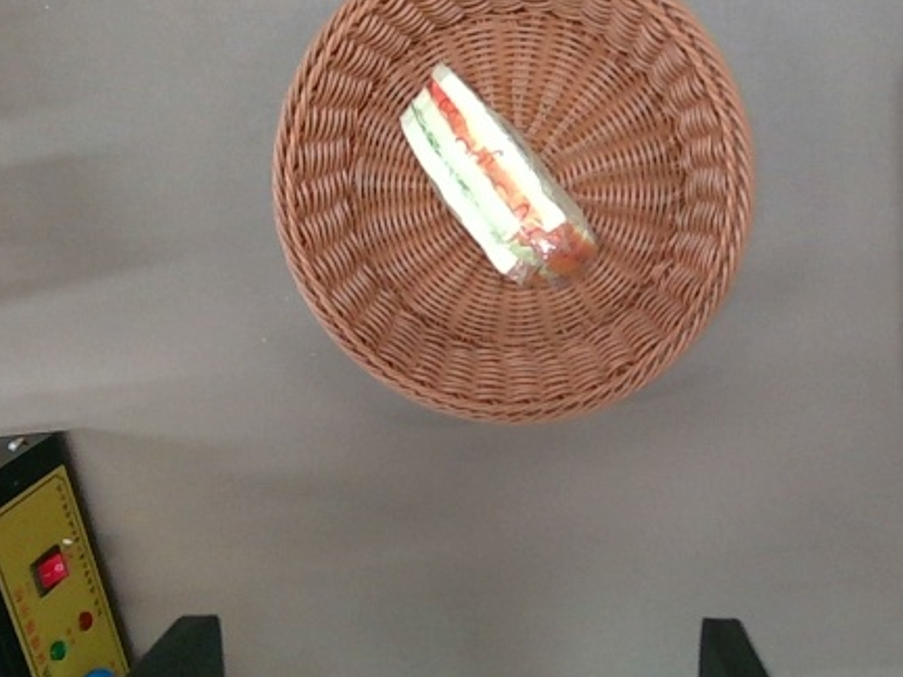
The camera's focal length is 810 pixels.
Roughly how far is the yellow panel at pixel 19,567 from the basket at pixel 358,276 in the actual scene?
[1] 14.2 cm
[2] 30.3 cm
2
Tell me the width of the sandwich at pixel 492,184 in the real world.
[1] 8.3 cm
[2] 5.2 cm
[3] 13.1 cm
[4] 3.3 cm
2
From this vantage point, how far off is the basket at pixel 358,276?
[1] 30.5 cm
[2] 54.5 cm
2
